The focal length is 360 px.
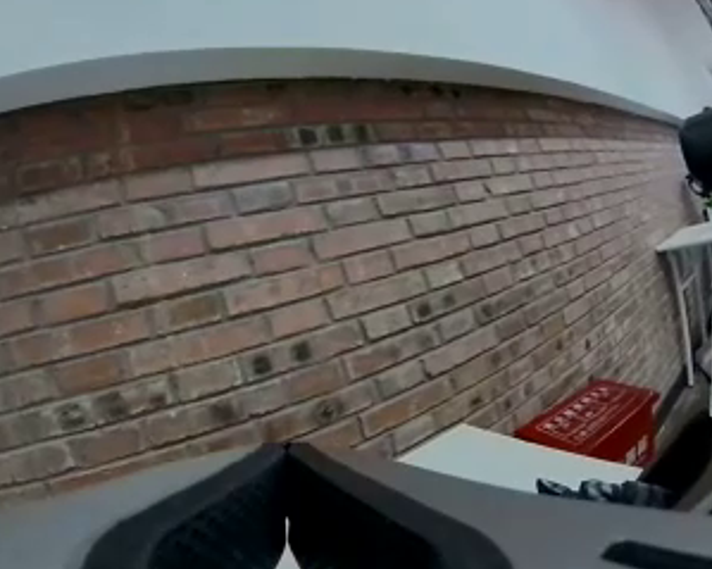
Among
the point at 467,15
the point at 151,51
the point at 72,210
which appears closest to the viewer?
the point at 151,51

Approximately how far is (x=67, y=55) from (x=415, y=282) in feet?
2.53

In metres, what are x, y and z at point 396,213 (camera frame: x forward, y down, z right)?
(0.798, -0.158, 0.092)

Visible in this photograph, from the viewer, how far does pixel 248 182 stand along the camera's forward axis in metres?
0.64

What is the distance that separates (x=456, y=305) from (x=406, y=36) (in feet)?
2.00

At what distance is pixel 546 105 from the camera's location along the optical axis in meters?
1.23

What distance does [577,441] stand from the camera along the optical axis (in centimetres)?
75.8

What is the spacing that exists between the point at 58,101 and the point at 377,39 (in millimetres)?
639

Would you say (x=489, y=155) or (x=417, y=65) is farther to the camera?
(x=489, y=155)

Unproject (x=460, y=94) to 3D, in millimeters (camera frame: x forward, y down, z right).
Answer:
(987, -550, 323)

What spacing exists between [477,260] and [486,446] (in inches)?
21.08

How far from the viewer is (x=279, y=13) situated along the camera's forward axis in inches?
21.67

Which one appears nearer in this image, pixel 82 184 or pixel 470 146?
pixel 82 184

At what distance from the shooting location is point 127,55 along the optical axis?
41.6 cm

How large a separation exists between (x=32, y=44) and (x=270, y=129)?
45.7cm

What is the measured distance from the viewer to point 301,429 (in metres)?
0.62

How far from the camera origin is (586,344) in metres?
1.12

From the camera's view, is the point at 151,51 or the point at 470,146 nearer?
the point at 151,51

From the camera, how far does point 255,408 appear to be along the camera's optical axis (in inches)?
23.24

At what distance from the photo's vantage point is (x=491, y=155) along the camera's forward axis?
39.52 inches

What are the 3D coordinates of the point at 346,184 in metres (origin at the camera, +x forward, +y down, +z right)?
(0.744, -0.211, -0.017)

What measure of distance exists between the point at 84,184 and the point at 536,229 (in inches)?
45.36

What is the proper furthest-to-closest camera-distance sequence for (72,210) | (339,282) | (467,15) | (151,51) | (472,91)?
1. (472,91)
2. (467,15)
3. (339,282)
4. (72,210)
5. (151,51)
